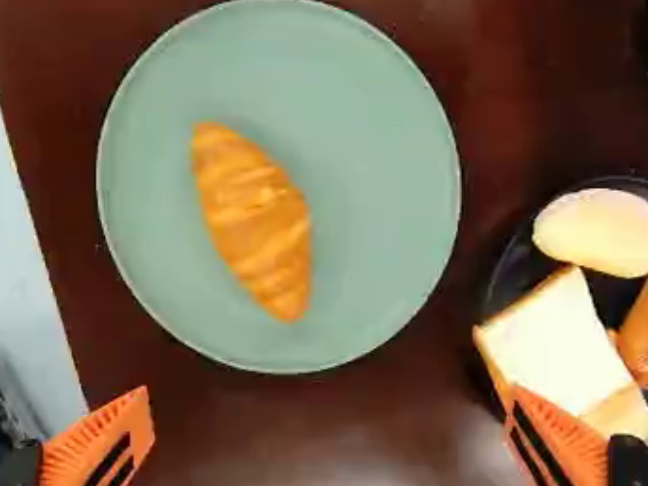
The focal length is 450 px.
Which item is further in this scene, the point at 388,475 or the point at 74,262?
the point at 388,475

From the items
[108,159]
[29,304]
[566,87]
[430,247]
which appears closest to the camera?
[108,159]

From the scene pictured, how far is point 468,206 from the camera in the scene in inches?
14.65

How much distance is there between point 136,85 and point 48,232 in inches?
4.38

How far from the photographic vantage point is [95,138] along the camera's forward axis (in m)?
0.30

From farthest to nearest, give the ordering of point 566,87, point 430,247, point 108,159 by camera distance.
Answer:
point 566,87, point 430,247, point 108,159

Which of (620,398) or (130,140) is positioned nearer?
(130,140)

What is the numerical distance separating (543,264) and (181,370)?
30.8cm

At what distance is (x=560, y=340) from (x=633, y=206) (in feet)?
0.38

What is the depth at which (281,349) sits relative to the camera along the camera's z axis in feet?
1.06

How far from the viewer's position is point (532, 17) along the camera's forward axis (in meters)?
0.38

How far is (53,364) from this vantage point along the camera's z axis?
93.9 cm

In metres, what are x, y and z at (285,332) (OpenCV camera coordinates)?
(-0.028, 0.066, 0.323)

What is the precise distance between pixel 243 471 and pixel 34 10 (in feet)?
1.13

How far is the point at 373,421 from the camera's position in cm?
35.5

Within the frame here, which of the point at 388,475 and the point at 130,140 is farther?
the point at 388,475

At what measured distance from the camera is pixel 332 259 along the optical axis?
13.05 inches

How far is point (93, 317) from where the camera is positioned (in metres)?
0.30

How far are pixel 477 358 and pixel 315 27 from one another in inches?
11.27

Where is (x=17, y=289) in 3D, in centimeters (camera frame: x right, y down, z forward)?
(-63.5, 9.7, 92.1)

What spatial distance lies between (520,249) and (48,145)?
35.8 centimetres

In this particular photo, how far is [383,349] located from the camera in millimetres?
354

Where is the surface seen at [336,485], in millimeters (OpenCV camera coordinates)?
(10, 201, 348)
